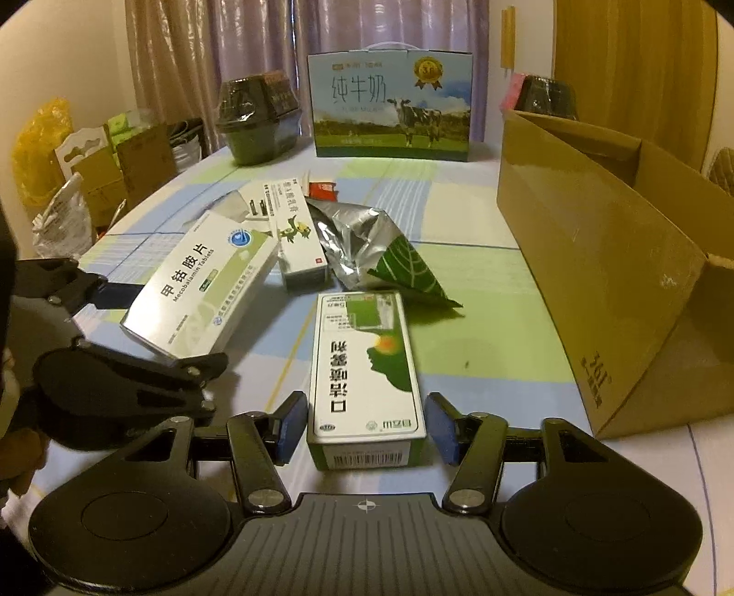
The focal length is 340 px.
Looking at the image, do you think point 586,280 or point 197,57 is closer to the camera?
point 586,280

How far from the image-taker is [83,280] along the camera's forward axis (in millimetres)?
157

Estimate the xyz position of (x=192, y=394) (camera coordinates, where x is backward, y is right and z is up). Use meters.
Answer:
(-0.151, -0.085, -0.038)

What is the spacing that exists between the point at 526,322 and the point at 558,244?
66 millimetres

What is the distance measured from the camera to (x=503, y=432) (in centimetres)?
8.2

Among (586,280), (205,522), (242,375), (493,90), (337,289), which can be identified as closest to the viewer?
(205,522)

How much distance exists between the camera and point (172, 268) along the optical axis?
0.709 ft

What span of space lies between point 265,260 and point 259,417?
16.3cm

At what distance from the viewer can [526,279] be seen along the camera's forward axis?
0.952ft

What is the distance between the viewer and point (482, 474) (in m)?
0.064

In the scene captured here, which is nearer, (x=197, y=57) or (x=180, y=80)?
(x=197, y=57)

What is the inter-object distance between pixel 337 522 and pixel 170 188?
0.666 meters

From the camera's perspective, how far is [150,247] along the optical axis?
375 millimetres

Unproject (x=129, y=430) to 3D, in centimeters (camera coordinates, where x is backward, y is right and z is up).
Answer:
(-10.8, -9.5, -4.5)

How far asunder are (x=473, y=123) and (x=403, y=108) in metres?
0.997

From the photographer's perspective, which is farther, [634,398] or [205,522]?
[634,398]

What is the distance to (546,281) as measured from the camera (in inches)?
10.16

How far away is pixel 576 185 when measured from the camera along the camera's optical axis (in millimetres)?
186

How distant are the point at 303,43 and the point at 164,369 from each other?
1.528 meters

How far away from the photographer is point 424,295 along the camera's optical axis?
0.247 meters

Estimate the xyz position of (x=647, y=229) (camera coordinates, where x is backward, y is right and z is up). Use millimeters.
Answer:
(-117, 132, 41)

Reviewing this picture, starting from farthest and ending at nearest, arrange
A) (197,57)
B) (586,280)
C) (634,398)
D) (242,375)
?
(197,57) → (242,375) → (586,280) → (634,398)
